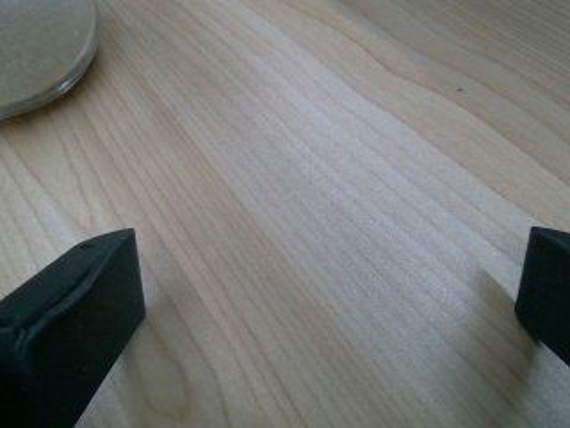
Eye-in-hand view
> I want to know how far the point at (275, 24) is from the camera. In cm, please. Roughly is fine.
~19 cm
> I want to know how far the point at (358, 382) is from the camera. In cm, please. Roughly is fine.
~12 cm
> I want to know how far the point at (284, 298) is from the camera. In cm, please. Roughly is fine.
~13 cm
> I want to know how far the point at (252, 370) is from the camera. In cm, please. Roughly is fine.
~12 cm
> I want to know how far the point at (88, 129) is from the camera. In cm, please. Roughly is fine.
~17 cm
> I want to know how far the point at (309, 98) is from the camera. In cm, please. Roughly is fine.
~17 cm
